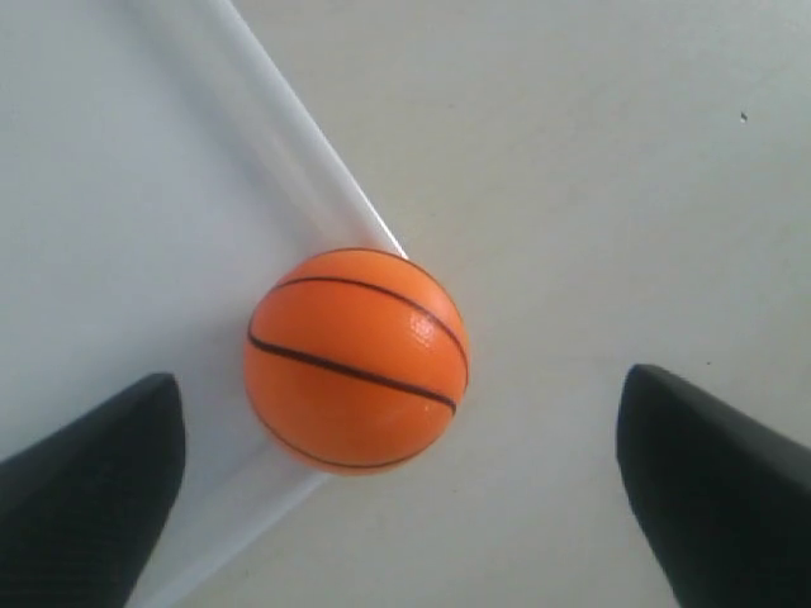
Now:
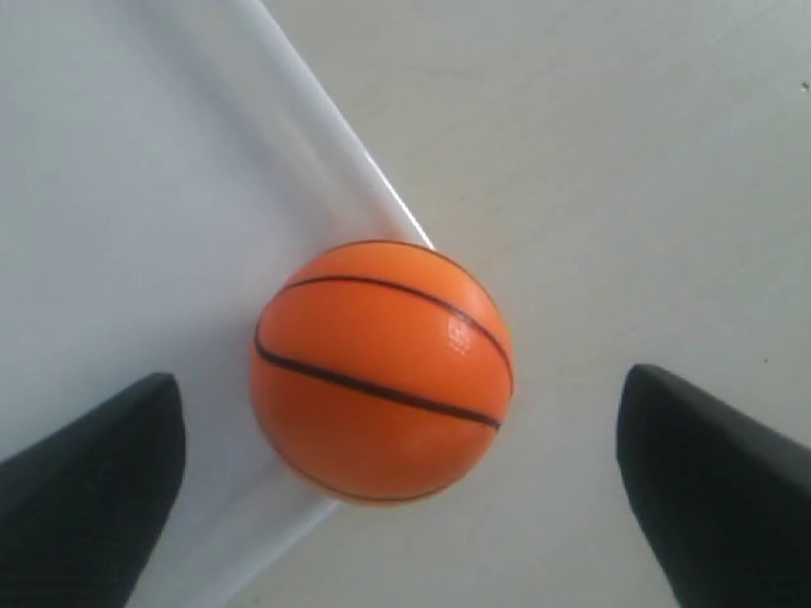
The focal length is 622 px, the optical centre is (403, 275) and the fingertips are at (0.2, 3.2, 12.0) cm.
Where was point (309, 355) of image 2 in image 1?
[296, 343]
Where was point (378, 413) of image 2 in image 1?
[356, 392]
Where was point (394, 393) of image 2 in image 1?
[369, 375]
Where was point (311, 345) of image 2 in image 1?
[298, 334]
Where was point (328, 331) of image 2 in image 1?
[313, 322]
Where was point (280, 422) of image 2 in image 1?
[271, 400]
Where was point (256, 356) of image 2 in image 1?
[249, 346]
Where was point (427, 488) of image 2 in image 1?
[397, 456]
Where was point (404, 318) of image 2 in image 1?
[379, 313]
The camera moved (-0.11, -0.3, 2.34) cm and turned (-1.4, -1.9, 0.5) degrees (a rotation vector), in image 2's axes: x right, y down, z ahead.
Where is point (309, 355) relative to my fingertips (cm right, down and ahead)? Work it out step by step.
Same point in image 1: (296, 343)
Lens distortion: small
Without the rotation = (296, 343) rotated by (1.4, 1.9, -0.5) degrees = (318, 328)
Shift in y = 328 - 355 = -27 px
Pixels from centre = 328 - 275 = 53 px
Depth = (focal length × move down - pixels from centre × move ahead) / shift = (622 × (-0.3) - 53 × 2.34) / (-27) = (-186.6 - 124.02) / (-27) = -310.62 / (-27) = 11.5 cm
Right of the camera = (x - centre x) × depth / focal length = (309 - 403) × 11.5 / 622 = -1.7 cm
Down from the camera = (y - centre y) × depth / focal length = (355 - 275) × 11.5 / 622 = 1.5 cm
From the fingertips = (right, down, depth) - fingertips = (-1.7, 1.5, 11.5) - (0.2, 3.2, 12.0) = (-1.9, -1.7, -0.5) cm
Between the fingers? maybe
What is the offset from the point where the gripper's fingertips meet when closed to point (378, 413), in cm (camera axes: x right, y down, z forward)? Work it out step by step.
Same point in image 1: (356, 392)
Lens distortion: small
Without the rotation = (356, 392) rotated by (1.4, 1.9, -0.5) degrees = (378, 376)
Shift in y = 376 - 413 = -37 px
Pixels from centre = 376 - 275 = 101 px
Depth = (focal length × move down - pixels from centre × move ahead) / shift = (622 × (-0.3) - 101 × 2.34) / (-37) = (-186.6 - 236.34) / (-37) = -422.94 / (-37) = 11.4 cm
Right of the camera = (x - centre x) × depth / focal length = (378 - 403) × 11.4 / 622 = -0.5 cm
Down from the camera = (y - centre y) × depth / focal length = (413 - 275) × 11.4 / 622 = 2.5 cm
From the fingertips = (right, down, depth) - fingertips = (-0.5, 2.5, 11.4) - (0.2, 3.2, 12.0) = (-0.7, -0.7, -0.6) cm
Between the fingers? yes
